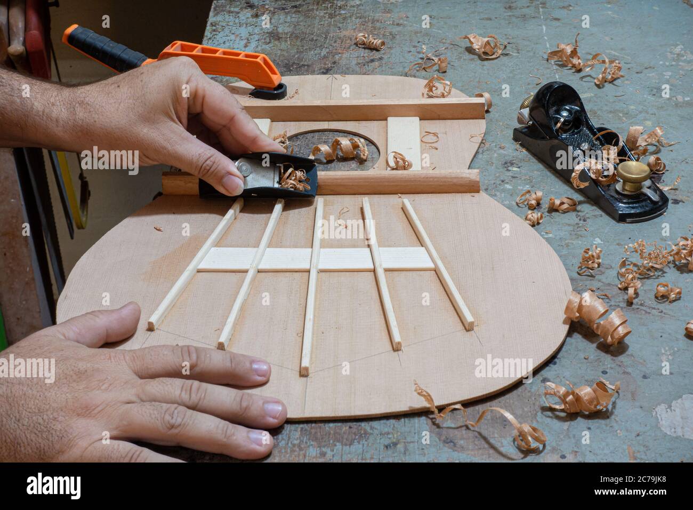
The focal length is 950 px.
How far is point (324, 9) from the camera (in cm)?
112.2
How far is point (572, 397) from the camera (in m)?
0.621
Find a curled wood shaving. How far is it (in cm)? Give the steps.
Pixel: (520, 428)
Edges: (413, 389), (545, 442)
Size in the image = √((545 - 413)² + (442 - 389)²) = 142 px
Physical size ≈ 9.1 cm
Depth = focal length × physical size / size in the image = 950 × 9.1 / 142 = 60.9 cm
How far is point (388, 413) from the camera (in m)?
0.619
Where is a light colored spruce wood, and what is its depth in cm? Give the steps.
Pixel: (347, 293)
Edges: (70, 276), (569, 293)
Size in the image = √((569 - 70)² + (293 - 276)²) = 499 px
Physical size ≈ 36.7 cm
Depth = focal length × physical size / size in the image = 950 × 36.7 / 499 = 69.9 cm
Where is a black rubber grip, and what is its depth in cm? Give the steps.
Pixel: (105, 50)
Edges: (69, 34), (141, 64)
Size in the image = √((141 - 69)² + (64 - 34)²) = 78 px
Physical size ≈ 7.5 cm
Depth = focal length × physical size / size in the image = 950 × 7.5 / 78 = 91.3 cm
